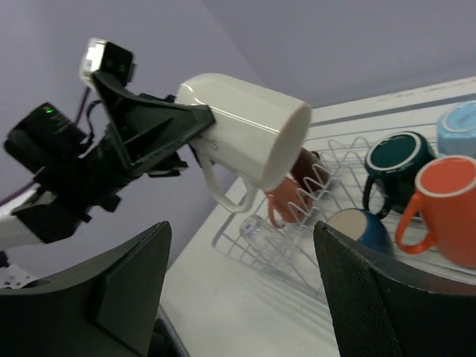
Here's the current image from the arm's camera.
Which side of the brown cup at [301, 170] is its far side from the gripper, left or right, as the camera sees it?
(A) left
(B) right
B
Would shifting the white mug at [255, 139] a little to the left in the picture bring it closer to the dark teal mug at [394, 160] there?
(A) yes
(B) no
B
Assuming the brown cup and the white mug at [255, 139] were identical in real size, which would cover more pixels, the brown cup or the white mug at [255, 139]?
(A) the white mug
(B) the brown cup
A
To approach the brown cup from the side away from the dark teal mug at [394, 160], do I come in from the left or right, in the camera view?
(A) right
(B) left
B
